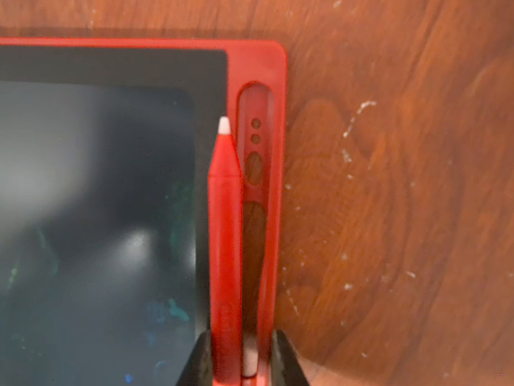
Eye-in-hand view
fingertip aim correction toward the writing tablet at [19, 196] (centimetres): left: 7.6, then up: 4.1
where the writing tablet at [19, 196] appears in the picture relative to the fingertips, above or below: above
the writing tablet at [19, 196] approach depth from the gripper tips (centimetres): 2.2
